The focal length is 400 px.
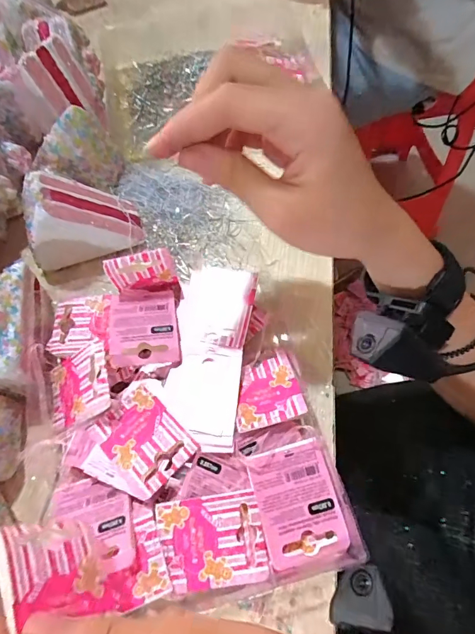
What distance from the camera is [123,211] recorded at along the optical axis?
340 millimetres

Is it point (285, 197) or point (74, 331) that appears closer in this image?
point (285, 197)

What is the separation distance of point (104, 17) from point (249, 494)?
58.7 centimetres

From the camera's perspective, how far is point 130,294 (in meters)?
0.285

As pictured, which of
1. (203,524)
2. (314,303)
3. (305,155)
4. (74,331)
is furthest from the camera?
(314,303)

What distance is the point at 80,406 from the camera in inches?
9.75

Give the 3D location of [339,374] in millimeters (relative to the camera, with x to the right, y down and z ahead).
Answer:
(254, 143, 984)

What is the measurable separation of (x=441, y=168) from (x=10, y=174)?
1.036 meters

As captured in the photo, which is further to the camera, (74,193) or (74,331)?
(74,193)

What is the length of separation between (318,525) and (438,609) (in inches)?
5.96

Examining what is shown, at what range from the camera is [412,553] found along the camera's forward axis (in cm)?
31.3

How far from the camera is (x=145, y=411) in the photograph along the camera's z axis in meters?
0.249

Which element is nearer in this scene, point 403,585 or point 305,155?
point 305,155

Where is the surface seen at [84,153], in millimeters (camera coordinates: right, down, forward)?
(-128, -137, 333)

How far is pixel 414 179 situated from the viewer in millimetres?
1289

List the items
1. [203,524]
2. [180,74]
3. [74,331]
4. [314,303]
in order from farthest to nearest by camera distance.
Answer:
1. [180,74]
2. [314,303]
3. [74,331]
4. [203,524]

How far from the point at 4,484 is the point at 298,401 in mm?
195

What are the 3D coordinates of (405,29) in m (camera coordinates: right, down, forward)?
(0.253, -0.433, 0.599)

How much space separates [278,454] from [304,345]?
0.280 feet

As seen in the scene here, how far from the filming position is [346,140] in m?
0.192

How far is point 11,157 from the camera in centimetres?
35.7

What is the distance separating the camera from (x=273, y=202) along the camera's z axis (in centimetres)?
19.3

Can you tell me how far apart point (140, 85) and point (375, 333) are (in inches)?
15.06
